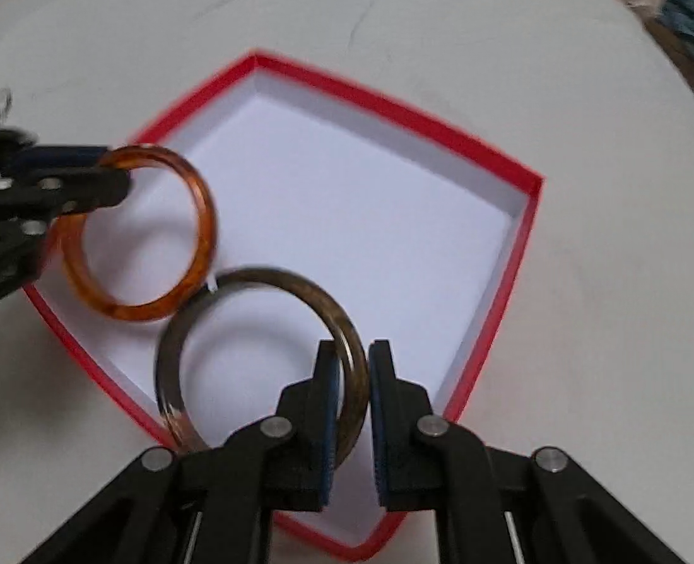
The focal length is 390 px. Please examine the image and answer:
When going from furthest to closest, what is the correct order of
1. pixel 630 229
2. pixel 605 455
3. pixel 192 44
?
pixel 192 44 → pixel 630 229 → pixel 605 455

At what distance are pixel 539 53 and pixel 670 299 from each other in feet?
0.987

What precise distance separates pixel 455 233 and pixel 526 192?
0.048 meters

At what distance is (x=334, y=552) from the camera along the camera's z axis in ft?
0.354

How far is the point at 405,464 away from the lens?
0.073 metres

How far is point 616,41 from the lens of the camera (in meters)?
0.426

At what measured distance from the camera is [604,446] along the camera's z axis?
0.164 m

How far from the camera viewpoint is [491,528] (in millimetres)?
49

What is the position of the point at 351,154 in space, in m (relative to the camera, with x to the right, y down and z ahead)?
(0.002, -0.077, 0.227)

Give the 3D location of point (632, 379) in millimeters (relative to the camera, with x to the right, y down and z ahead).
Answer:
(171, 63, 182)

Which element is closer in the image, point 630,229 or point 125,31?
point 630,229

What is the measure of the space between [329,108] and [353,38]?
0.136 m

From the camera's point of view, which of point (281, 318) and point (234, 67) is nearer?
point (281, 318)

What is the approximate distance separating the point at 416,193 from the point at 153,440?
18.9cm

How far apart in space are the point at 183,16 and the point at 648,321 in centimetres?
49.7

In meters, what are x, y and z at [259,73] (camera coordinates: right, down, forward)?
(-0.060, -0.139, 0.229)

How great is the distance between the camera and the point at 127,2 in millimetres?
335

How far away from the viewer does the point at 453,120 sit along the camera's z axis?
10.28 inches

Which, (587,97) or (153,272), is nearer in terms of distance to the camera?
(153,272)

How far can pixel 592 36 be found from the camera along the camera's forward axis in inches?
16.09

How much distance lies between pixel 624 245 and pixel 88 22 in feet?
1.969

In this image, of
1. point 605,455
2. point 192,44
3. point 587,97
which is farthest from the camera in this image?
point 587,97

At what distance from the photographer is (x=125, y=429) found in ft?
0.492
